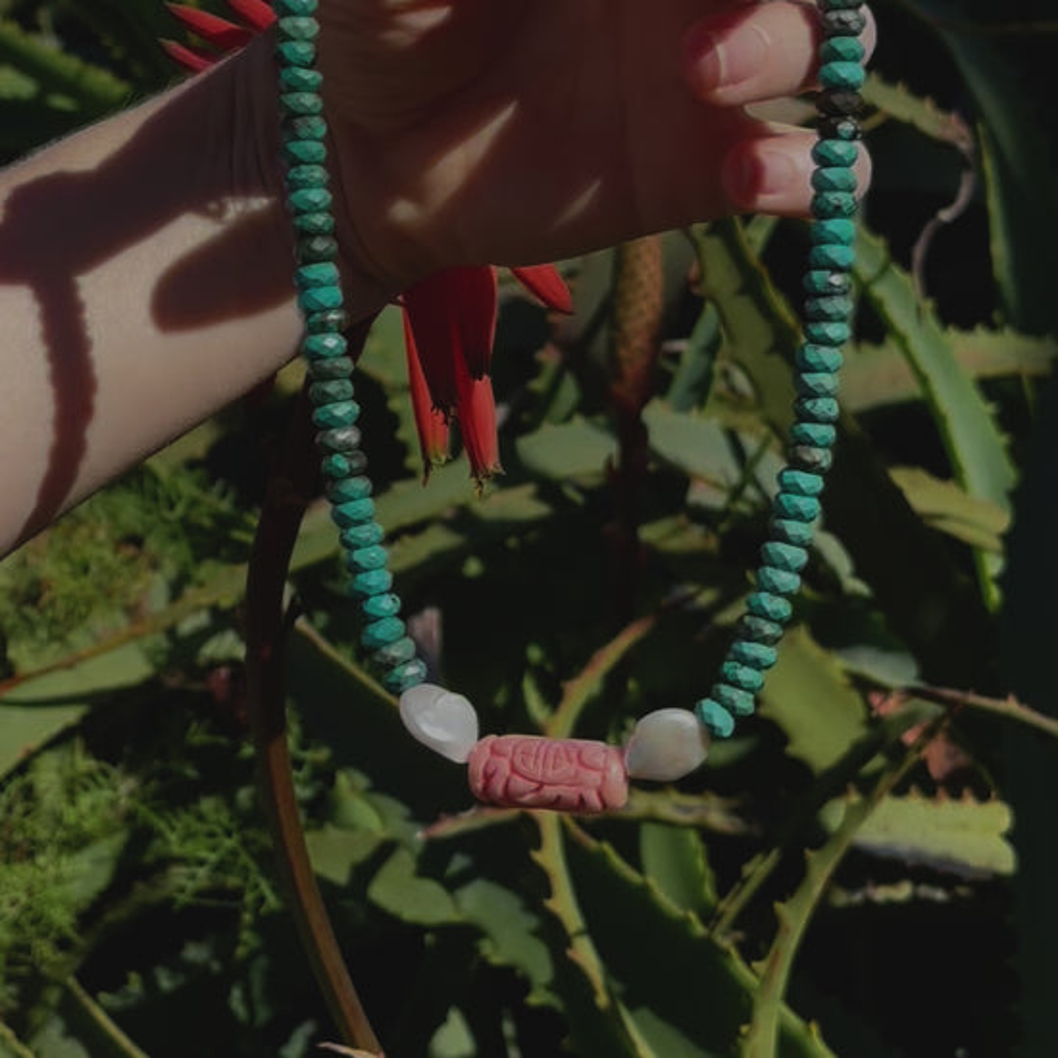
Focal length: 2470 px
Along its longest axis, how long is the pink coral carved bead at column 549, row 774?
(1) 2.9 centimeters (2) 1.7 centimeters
(1) 2.9 centimeters
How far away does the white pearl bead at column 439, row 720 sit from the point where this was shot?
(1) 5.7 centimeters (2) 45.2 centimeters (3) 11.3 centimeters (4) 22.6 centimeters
(2) 45.2 centimeters
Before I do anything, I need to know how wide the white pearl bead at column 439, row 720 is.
1.1 centimeters
